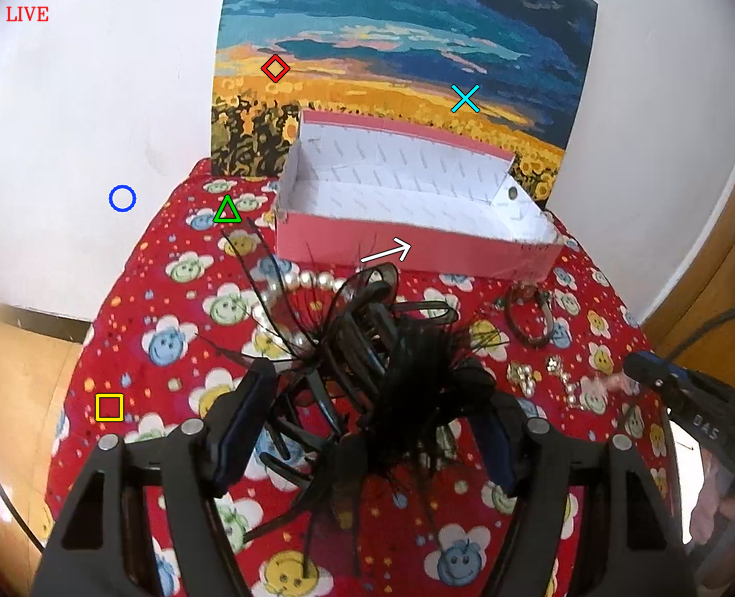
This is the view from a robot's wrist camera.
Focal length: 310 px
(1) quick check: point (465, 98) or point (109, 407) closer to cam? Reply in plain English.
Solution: Point (109, 407) is closest.
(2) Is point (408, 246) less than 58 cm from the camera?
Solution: yes
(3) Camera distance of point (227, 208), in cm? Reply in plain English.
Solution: Roughly 29.0 cm from the viewpoint.
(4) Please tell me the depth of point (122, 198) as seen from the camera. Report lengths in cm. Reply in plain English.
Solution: The camera is 37.9 cm from point (122, 198).
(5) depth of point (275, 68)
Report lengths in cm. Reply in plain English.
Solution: About 26.8 cm from the camera.
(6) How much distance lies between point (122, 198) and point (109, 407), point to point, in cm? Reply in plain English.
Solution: They're about 41.9 cm apart.
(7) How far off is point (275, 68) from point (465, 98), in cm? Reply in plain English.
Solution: Around 22.8 cm, point to point.
